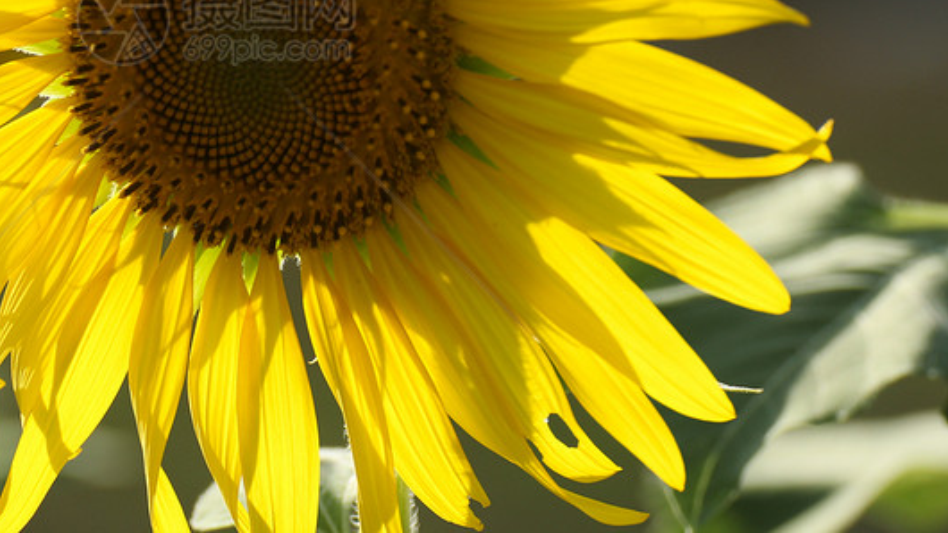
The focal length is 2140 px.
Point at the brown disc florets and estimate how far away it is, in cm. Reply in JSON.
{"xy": [258, 58], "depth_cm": 44.8}
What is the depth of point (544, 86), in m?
0.43
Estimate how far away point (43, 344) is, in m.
0.43
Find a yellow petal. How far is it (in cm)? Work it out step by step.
Location: (600, 129)
Opposite edges: (457, 90), (800, 165)
Size in the image = sqrt((800 - 457)^2 + (165 - 90)^2) = 351 px
Actual size ≈ 6.9 cm
Distance = focal length * actual size / size in the image = 2140 * 6.9 / 351 = 42.1 cm
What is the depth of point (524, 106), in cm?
43.4
